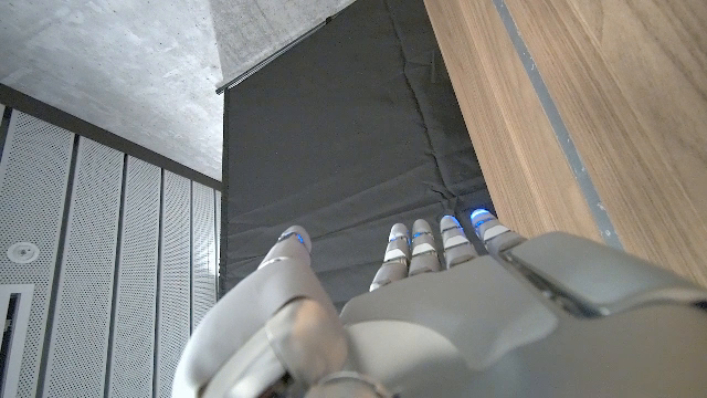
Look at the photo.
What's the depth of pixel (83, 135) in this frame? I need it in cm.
That's 119 cm.
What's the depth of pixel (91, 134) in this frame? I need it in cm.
That's 122 cm.
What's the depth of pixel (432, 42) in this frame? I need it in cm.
That's 72 cm.
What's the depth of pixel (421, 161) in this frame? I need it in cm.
That's 66 cm.
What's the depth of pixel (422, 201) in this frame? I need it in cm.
That's 64 cm.
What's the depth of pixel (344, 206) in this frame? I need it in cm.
That's 74 cm.
